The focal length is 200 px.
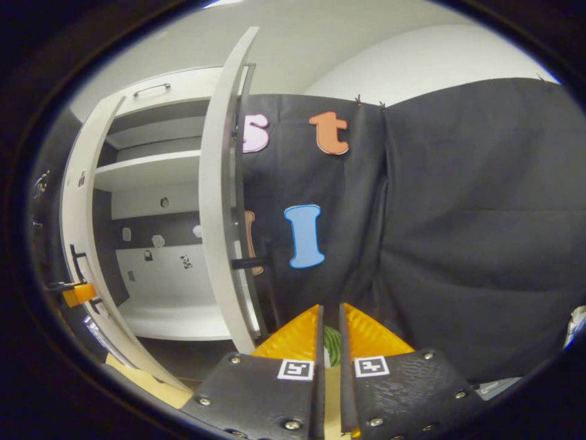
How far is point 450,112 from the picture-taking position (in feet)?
1.59

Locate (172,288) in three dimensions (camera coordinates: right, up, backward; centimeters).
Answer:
(-40.0, -24.0, -50.9)

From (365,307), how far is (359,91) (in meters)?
1.65

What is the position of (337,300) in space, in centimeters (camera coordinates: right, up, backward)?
(18.9, -40.7, -78.6)

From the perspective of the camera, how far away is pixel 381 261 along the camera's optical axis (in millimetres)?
795

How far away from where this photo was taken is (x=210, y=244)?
11.5 cm

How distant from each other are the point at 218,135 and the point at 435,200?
2.412 ft

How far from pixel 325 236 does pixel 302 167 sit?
13.54 inches

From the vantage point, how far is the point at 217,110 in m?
0.11

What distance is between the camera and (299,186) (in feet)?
2.60

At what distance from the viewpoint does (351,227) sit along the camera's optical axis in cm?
79.0

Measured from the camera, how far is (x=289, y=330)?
0.335 ft

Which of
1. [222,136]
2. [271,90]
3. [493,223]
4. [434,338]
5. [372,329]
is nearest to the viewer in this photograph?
[372,329]

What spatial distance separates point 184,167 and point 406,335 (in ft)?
3.54

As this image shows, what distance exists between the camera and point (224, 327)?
1.147 feet

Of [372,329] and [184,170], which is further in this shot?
[184,170]

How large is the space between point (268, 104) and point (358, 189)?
0.65m

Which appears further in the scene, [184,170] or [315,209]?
[315,209]

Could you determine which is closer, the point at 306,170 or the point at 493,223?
the point at 493,223

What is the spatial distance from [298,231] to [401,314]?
620 mm

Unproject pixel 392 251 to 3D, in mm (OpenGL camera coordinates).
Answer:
(425, -154, -750)

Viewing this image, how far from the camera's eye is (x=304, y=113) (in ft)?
2.68

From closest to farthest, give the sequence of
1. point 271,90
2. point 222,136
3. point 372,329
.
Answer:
point 372,329
point 222,136
point 271,90
